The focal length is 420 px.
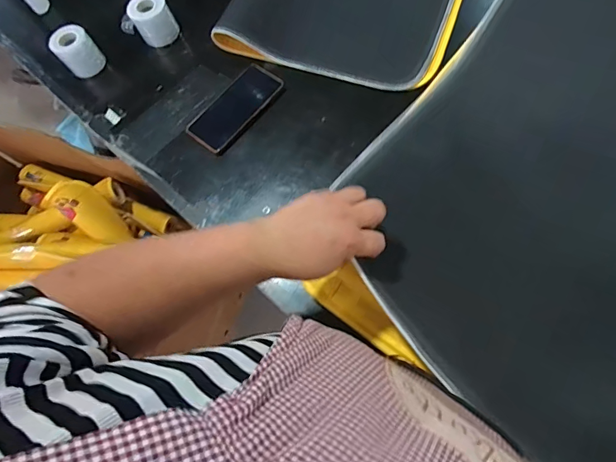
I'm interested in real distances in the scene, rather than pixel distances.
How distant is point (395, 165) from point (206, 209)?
0.966 feet

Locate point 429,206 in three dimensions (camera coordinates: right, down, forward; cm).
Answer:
(16.1, -3.4, 54.0)

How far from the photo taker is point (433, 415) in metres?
0.304

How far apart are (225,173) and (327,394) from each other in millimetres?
460

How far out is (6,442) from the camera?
0.192 metres

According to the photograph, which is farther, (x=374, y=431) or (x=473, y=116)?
(x=473, y=116)

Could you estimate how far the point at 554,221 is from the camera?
1.664 ft

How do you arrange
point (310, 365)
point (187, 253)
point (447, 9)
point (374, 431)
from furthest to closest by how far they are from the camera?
1. point (447, 9)
2. point (187, 253)
3. point (310, 365)
4. point (374, 431)

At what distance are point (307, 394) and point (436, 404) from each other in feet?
0.400

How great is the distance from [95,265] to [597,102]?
0.575m

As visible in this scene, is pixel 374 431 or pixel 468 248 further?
pixel 468 248

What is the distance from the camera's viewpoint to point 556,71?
48.6 cm

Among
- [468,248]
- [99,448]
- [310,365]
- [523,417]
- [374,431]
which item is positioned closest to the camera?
[99,448]

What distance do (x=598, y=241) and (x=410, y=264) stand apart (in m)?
0.224

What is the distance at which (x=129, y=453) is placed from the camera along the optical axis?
0.630 ft

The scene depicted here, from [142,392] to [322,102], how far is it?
21.34 inches

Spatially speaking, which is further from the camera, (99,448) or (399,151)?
(399,151)

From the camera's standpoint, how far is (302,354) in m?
0.287

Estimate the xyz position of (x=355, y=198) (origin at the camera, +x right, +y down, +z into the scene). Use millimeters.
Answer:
(49, -34, 416)

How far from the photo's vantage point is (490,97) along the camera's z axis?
0.511 metres

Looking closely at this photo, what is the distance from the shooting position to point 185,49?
0.762 m

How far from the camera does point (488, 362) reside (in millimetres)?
509

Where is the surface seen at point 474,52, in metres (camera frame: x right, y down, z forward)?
(0.210, -0.224, 0.496)
